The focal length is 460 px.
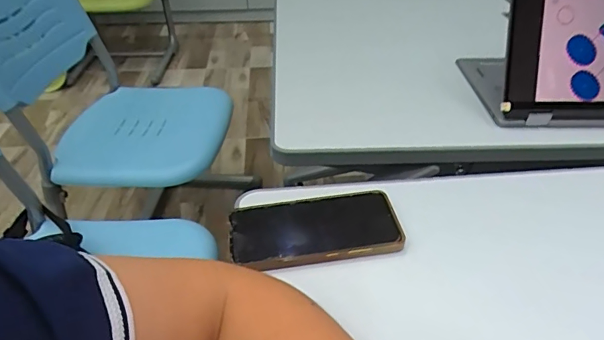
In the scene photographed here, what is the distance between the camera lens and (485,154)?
54.5 cm

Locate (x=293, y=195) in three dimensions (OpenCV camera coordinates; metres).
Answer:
(-0.009, 0.026, 0.469)

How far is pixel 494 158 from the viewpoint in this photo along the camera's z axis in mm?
547

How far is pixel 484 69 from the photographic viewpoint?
0.638m

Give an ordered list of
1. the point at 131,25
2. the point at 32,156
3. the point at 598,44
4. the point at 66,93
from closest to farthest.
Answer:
the point at 598,44 → the point at 32,156 → the point at 66,93 → the point at 131,25

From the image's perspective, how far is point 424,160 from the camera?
546mm

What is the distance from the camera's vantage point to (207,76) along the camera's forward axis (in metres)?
1.873

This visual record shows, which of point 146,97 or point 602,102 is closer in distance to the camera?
point 602,102

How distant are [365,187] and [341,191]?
2.5 cm

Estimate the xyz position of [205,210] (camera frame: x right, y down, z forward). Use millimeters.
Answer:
(-296, 124, 1391)

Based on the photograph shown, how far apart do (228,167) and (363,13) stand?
0.773m

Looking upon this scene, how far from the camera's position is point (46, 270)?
0.649 ft

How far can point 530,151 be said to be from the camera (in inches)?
21.38

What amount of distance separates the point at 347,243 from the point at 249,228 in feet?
0.311

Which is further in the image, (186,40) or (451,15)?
(186,40)

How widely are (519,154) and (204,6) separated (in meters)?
1.843

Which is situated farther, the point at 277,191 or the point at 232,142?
the point at 232,142

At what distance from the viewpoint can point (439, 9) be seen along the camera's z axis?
3.324 ft

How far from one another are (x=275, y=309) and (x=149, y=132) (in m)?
0.930

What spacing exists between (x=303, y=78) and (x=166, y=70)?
40.70 inches

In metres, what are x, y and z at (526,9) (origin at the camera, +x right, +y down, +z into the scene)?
(0.245, -0.174, 0.496)

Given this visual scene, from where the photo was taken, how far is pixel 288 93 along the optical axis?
1.097 m

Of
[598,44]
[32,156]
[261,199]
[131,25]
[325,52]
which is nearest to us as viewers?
[261,199]
